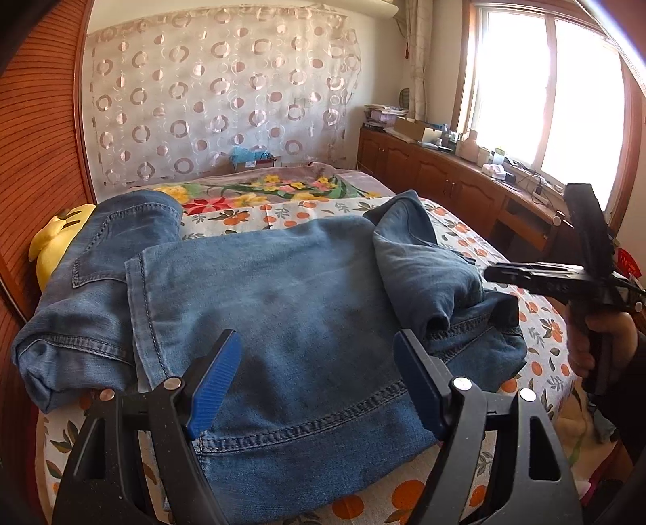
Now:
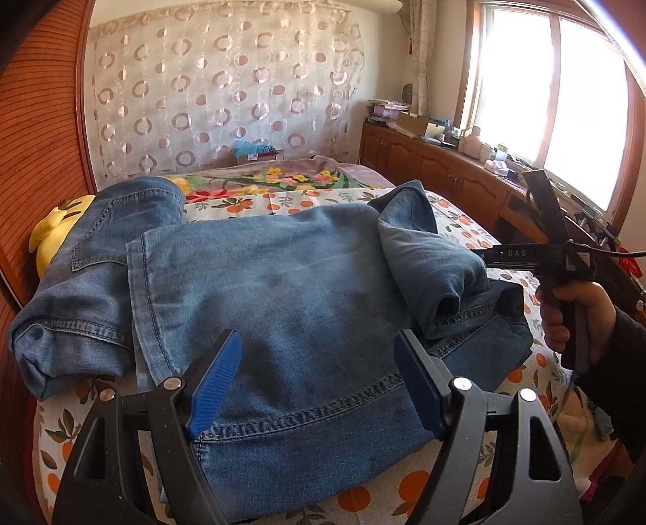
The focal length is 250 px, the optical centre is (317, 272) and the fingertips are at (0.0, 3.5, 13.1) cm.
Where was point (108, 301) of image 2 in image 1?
[108, 318]
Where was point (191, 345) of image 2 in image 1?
[191, 360]
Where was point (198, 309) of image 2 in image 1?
[196, 325]
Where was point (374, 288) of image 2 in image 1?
[369, 301]
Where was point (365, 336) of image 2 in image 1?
[360, 350]
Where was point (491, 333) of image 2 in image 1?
[485, 345]
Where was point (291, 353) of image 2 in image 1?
[286, 369]
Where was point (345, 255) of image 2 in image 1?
[341, 269]
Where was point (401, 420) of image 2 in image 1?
[393, 433]
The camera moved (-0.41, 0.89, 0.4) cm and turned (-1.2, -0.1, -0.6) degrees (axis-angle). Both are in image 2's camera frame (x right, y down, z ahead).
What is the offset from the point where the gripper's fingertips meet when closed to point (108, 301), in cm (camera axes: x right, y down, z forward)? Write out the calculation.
Match in image 1: (108, 318)
Lens distortion: too large to triangulate
Depth by eye ≈ 12.8 cm
Right of the camera ≈ -14.7 cm
Down from the camera ≈ 2.0 cm
From the fingertips = (right, down, depth) - fingertips = (-14.7, 2.0, 12.8) - (0.0, 3.5, 13.1) = (-14.7, -1.5, -0.3) cm
Between the fingers? no
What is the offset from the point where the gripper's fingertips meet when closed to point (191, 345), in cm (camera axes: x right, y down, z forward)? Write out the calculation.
Match in image 1: (191, 360)
Lens distortion: too large to triangulate
Depth by eye ≈ 14.3 cm
Right of the camera ≈ -8.2 cm
Down from the camera ≈ 4.7 cm
From the fingertips = (right, down, depth) - fingertips = (-8.2, 4.7, 14.3) - (0.0, 3.5, 13.1) = (-8.2, 1.2, 1.2) cm
Between the fingers? no
